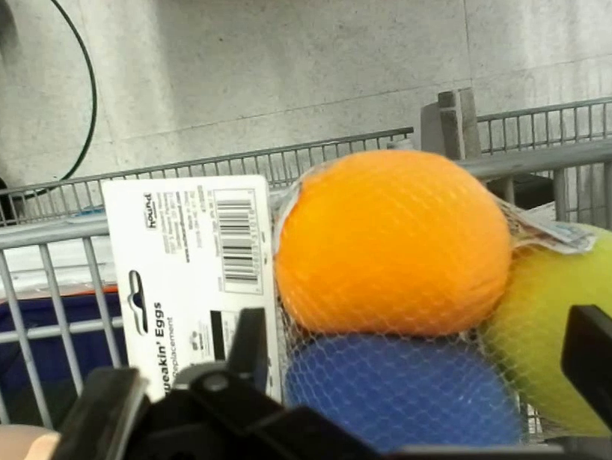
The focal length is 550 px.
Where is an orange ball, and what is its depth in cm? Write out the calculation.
Pixel: (392, 259)
Opposite edges: (280, 239), (510, 246)
Span in pixels = √((510 − 280)² + (246 − 239)²) = 230 px
Actual span ≈ 7.4 cm
Distance from the camera = focal length × actual span / span in pixels = 550 × 7.4 / 230 = 17.7 cm
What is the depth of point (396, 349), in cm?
17.5
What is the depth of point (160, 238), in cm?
22.2
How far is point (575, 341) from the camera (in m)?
0.155
